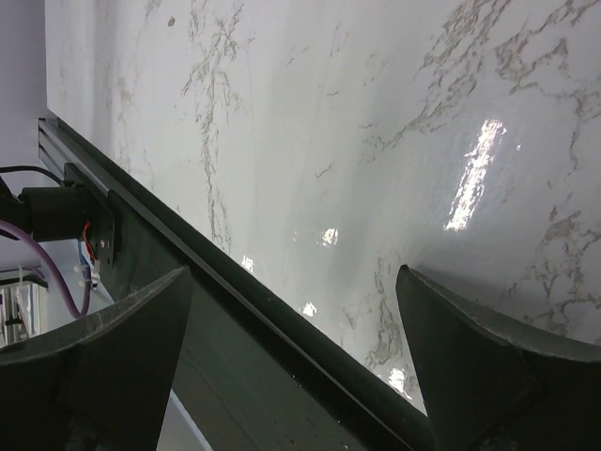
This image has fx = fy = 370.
the point at (194, 325) distance to camera (centimetres): 28.4
camera depth of the point at (461, 110) (centimetres): 13.0
the point at (418, 38) depth estimate (centimetres): 13.9
deeper of the point at (56, 233) and the point at (268, 418): point at (56, 233)
the point at (177, 26) vs the point at (527, 349) nearer: point at (527, 349)
Distance (the point at (527, 349), the point at (194, 325)) (centimetres): 25.3
